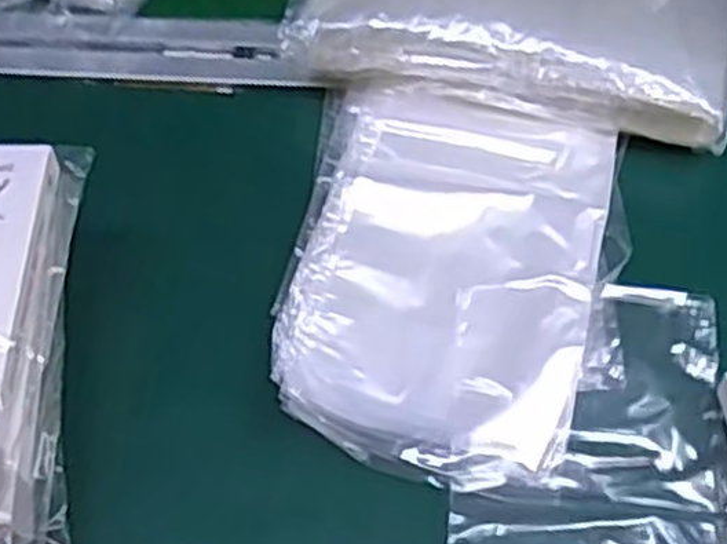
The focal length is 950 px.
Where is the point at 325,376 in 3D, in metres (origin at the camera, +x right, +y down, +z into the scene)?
(-0.013, 0.037, 0.340)

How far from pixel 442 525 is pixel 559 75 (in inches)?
7.69

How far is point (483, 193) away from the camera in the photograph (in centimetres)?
38.8

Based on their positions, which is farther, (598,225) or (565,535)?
(598,225)

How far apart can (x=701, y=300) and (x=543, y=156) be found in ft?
0.300

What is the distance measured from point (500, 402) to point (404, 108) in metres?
0.147

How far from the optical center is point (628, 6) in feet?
1.347

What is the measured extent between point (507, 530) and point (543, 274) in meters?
0.105

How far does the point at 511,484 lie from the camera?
0.320 meters

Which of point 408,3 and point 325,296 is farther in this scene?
point 408,3

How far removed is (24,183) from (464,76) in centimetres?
17.9

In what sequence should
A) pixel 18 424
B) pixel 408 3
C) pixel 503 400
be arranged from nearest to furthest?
pixel 18 424 → pixel 503 400 → pixel 408 3

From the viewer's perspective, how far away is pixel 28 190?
0.344 meters

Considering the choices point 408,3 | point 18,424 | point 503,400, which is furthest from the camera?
point 408,3

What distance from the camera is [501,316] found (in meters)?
0.358

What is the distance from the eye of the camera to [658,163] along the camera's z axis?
409 millimetres

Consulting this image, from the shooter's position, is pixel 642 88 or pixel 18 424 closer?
pixel 18 424

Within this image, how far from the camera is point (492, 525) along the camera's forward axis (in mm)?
309

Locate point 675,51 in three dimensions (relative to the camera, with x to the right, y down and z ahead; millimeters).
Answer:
(131, -92, 396)

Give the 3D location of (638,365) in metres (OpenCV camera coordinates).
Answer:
(0.103, 0.035, 0.346)

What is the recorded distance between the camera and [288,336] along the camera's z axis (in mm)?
350

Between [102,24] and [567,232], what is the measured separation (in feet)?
0.787

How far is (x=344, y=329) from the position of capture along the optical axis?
1.166 ft
